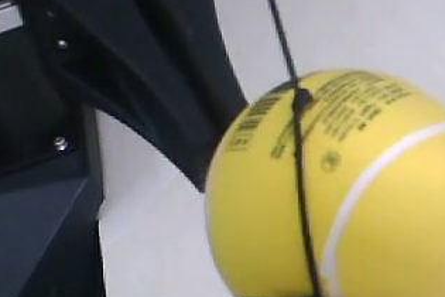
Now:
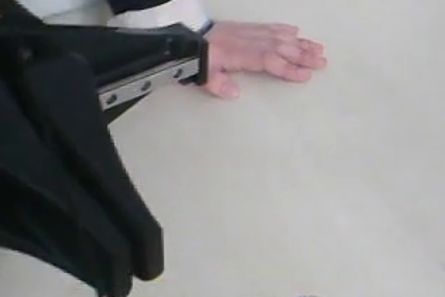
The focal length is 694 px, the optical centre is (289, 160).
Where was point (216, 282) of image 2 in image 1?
hidden
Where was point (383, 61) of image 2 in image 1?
out of view
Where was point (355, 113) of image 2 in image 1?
out of view
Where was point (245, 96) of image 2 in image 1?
out of view
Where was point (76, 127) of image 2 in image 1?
moved
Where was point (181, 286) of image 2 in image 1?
hidden
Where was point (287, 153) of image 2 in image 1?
out of view
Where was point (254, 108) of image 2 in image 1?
out of view
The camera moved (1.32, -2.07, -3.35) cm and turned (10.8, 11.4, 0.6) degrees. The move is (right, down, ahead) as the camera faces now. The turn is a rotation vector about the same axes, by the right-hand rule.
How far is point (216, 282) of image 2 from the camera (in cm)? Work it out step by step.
In image 1: hidden, so can't triangulate
Depth by eye: about 45.6 cm
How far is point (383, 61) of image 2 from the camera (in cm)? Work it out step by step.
In image 1: out of view, so can't triangulate
Depth by eye: about 68.4 cm
